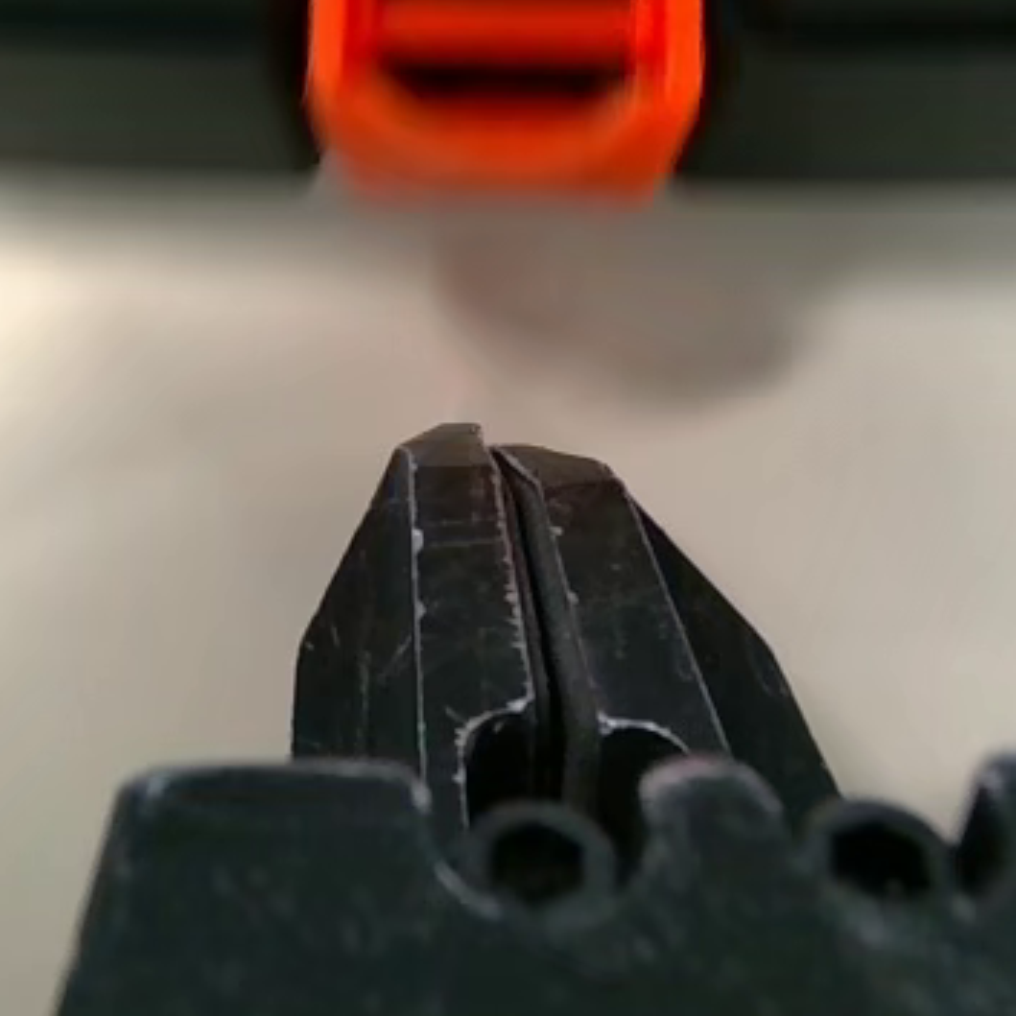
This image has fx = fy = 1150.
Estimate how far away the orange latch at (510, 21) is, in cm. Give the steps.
Actual size: about 2.7 cm
Opposite edges: (312, 21), (700, 21)
Size in pixels = 700 - 312 = 388 px
Distance from the camera = focal length * actual size / size in pixels = 1150 * 2.7 / 388 = 8.0 cm
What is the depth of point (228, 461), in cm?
11.0
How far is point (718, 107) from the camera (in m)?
0.10
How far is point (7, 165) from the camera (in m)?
0.12
